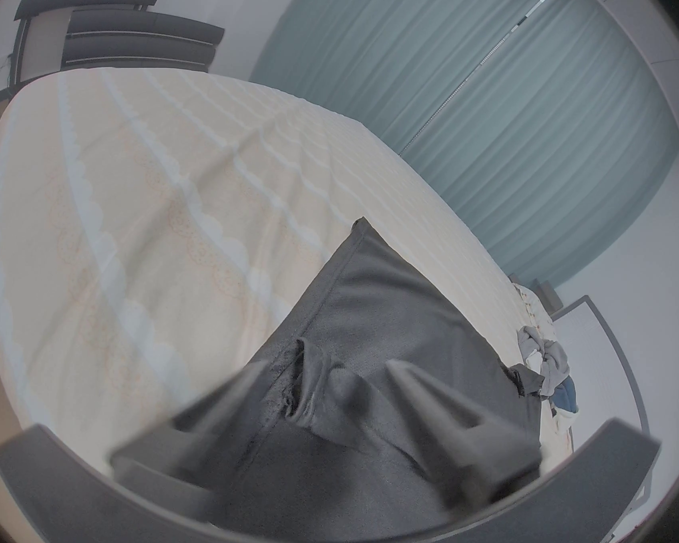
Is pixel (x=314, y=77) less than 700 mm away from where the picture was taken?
no

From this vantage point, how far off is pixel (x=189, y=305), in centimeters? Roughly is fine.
10

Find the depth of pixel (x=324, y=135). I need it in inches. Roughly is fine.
17

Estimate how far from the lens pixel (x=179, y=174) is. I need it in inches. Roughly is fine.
5

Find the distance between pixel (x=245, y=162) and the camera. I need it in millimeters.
195

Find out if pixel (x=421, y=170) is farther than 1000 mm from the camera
yes

